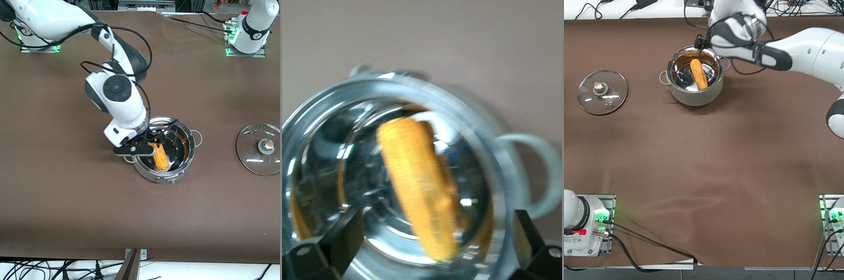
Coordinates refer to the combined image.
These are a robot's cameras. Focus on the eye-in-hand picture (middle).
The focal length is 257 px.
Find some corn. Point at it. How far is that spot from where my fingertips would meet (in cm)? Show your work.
Where the fingertips would meet: at (440, 215), depth ~ 16.4 cm
Corn: at (419, 184), depth ~ 24.3 cm
Ahead = object depth - fingertip depth = 24.3 - 16.4 = 7.9 cm
Right of the fingertips ~ -2.5 cm
Down from the fingertips ~ -0.1 cm
Straight-line distance = sqrt(ahead**2 + right**2 + down**2) = sqrt(7.9**2 + (-2.5)**2 + (-0.1)**2) = 8.3 cm
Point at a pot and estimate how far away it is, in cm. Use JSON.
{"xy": [501, 167], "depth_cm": 19.6}
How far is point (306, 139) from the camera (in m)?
0.240
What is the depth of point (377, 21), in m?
0.355
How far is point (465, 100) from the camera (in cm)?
33.6
